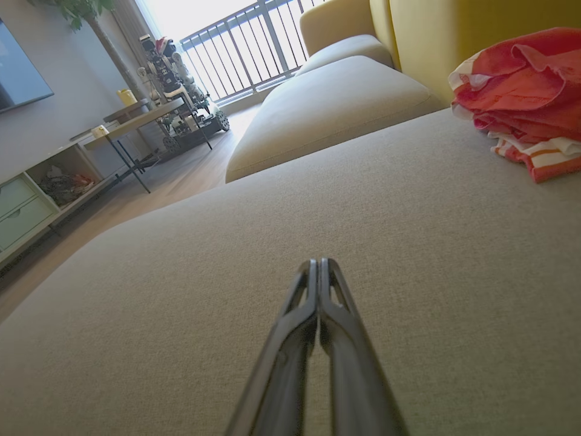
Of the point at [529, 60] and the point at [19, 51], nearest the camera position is the point at [529, 60].
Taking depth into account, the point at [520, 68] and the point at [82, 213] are 121.9 in apart.
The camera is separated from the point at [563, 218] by 7.5 in.
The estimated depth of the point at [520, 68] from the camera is 9.9 in.
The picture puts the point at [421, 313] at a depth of 7.2 in.
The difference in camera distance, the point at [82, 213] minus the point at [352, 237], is 94.0 in.
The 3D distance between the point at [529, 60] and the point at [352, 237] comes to 8.1 in.
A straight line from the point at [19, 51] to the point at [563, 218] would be 142.1 in long.
